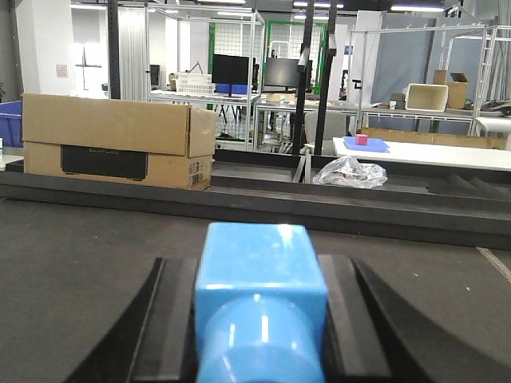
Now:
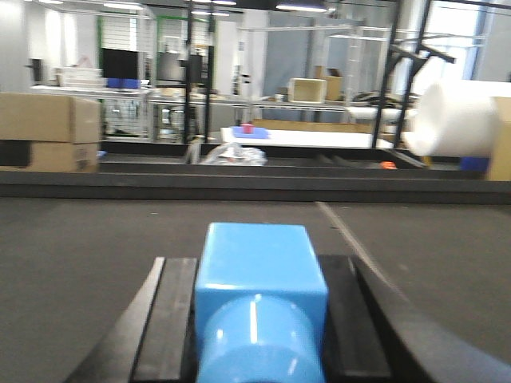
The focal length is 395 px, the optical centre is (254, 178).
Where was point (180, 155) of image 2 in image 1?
[289, 167]
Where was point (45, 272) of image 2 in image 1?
hidden
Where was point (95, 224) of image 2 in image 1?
hidden
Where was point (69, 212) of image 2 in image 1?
[180, 231]
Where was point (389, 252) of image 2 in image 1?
out of view
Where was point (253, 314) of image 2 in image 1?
moved
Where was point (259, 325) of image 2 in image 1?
moved
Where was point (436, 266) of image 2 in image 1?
out of view
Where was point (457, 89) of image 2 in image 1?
out of view
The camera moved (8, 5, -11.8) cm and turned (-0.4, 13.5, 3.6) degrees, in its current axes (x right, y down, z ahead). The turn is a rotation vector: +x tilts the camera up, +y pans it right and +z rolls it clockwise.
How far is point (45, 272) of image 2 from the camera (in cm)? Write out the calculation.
Same point in image 1: hidden, so can't triangulate
Estimated depth: about 71.0 cm
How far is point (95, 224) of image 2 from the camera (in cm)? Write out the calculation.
Same point in image 1: hidden, so can't triangulate
Estimated depth: about 91.6 cm
